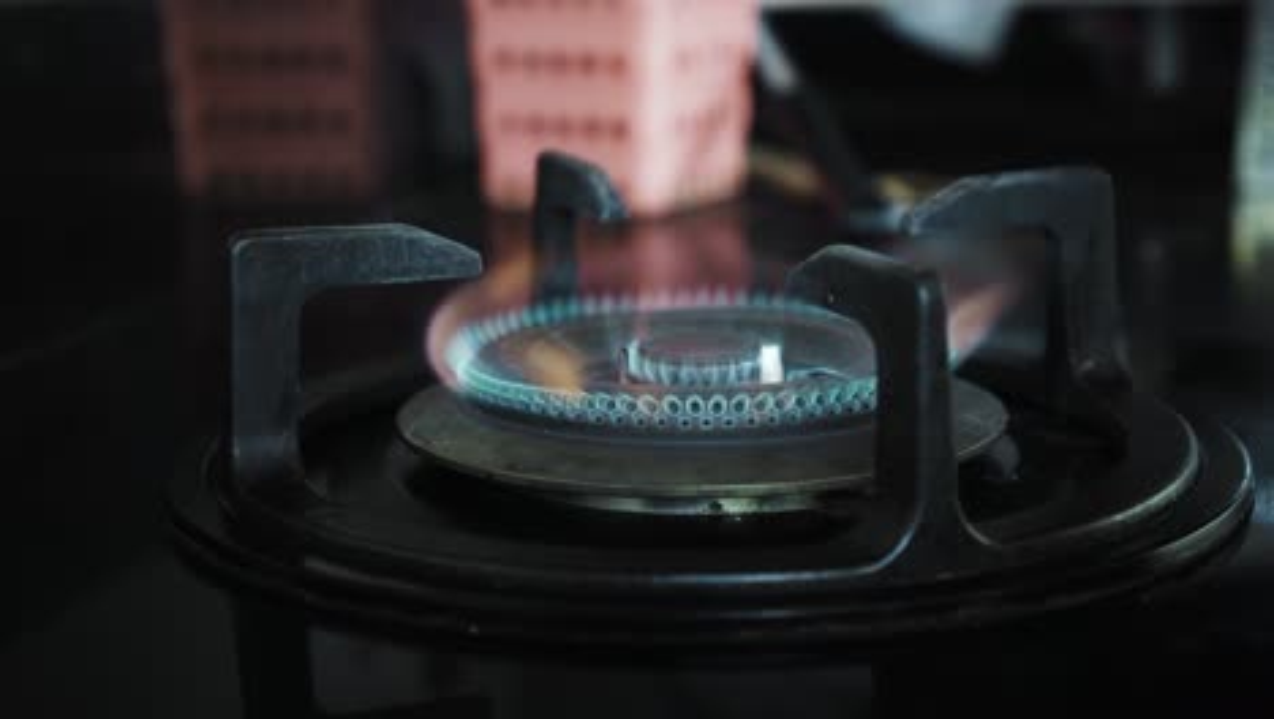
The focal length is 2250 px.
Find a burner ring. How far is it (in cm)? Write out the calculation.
Pixel: (671, 366)
Endpoints: (447, 360), (872, 366)
Size in the image = sqrt((872 - 447)^2 + (366 - 360)^2) = 425 px
True size ≈ 10.0 cm
Distance from the camera = focal length * true size / size in the image = 2250 * 10.0 / 425 = 52.9 cm
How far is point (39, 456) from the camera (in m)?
0.572
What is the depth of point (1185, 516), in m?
0.465
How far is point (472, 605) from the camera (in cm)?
42.9
